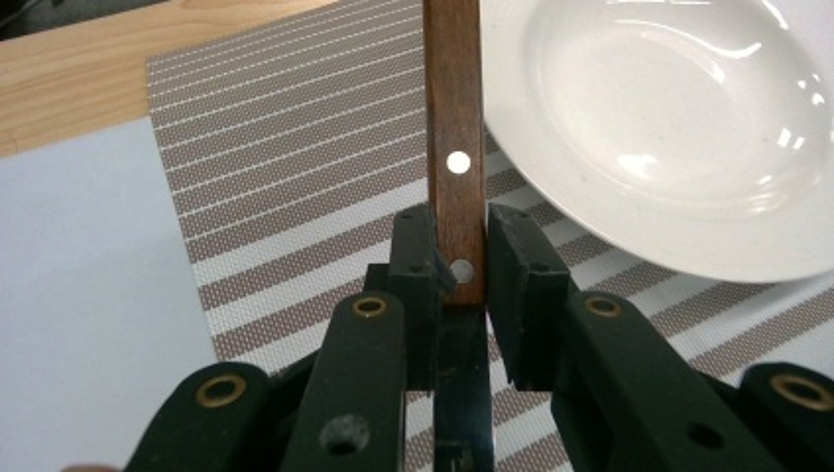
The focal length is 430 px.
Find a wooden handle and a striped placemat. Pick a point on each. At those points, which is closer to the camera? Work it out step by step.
Wooden handle: pixel (461, 97), depth: about 10.5 cm
Striped placemat: pixel (288, 113), depth: about 21.9 cm
Compare the depths: 10.5 < 21.9
Answer: wooden handle
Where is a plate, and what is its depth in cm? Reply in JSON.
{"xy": [657, 99], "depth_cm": 22.8}
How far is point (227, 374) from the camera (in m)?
0.06
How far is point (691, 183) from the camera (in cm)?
20.7
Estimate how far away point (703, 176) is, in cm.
20.9
